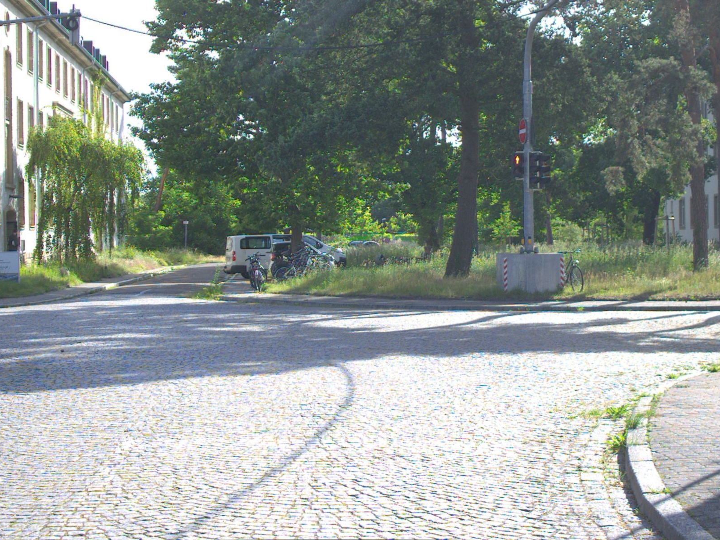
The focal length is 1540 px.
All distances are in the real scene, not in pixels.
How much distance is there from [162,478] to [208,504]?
90cm

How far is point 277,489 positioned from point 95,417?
414cm

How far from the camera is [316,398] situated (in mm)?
14580

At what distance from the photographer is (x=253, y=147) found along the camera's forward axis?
54926 mm

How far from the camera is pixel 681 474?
973 cm

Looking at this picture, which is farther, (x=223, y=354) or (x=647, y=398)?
(x=223, y=354)

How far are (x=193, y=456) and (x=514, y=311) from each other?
20.0 meters

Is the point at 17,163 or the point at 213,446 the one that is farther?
the point at 17,163

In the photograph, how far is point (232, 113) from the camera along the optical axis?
54.7 meters

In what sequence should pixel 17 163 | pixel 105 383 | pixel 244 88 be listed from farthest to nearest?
pixel 17 163 > pixel 244 88 > pixel 105 383

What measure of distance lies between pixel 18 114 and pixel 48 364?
148ft

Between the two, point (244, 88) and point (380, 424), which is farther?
point (244, 88)

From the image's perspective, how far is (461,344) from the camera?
879 inches

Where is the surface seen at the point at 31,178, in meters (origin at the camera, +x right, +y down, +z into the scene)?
(-14.08, -3.87, 65.83)

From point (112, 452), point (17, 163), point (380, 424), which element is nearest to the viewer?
point (112, 452)

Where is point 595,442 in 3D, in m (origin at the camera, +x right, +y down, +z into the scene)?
(1.83, 1.33, 12.06)

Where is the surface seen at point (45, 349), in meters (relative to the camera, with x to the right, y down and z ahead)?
(-4.39, 1.11, 21.47)

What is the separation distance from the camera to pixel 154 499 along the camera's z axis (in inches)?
353

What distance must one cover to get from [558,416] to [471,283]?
79.1 ft

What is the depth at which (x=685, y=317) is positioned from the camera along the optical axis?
28.3m

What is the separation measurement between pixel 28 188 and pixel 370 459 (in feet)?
183

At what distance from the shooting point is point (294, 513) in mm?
8629

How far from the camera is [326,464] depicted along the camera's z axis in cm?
1046
